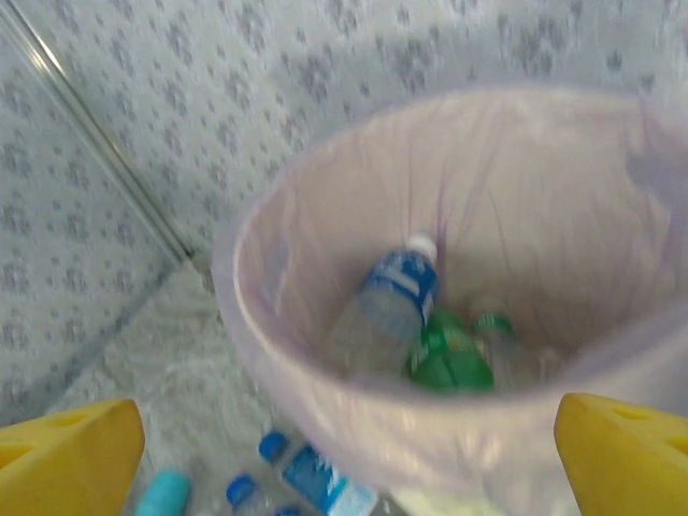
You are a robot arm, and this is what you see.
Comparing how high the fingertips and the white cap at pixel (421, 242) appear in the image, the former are lower.
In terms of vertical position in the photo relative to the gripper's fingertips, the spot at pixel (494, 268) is further up.
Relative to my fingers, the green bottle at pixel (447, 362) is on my right.
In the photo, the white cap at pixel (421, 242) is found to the right of the gripper.
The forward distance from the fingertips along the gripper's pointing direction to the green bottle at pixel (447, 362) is 0.186 meters.
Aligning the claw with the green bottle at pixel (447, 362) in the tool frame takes 0.078 meters to the right and 0.136 meters down.
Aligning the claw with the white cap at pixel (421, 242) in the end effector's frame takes 0.073 meters to the right and 0.085 meters down.
